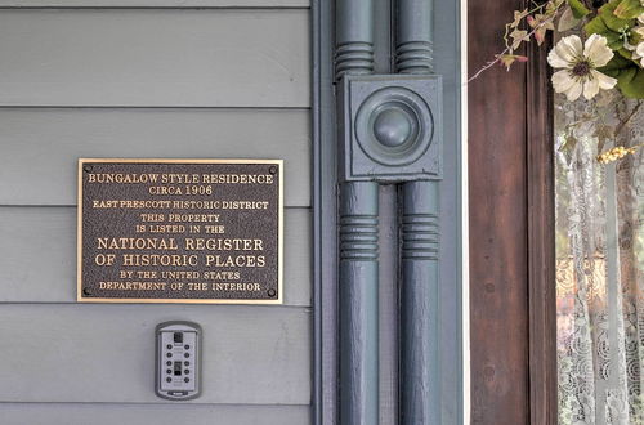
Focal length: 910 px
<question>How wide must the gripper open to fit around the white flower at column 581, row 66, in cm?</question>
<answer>8.2 centimeters</answer>
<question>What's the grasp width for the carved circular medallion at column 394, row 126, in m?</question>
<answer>0.097 meters</answer>
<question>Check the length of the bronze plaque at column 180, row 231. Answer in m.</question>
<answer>0.258 meters</answer>
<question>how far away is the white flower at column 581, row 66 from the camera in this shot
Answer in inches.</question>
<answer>43.1 inches</answer>
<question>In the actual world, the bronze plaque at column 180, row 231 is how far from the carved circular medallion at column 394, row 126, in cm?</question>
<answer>30.3 centimeters</answer>
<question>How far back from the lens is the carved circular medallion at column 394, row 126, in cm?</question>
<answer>114.0 centimeters</answer>
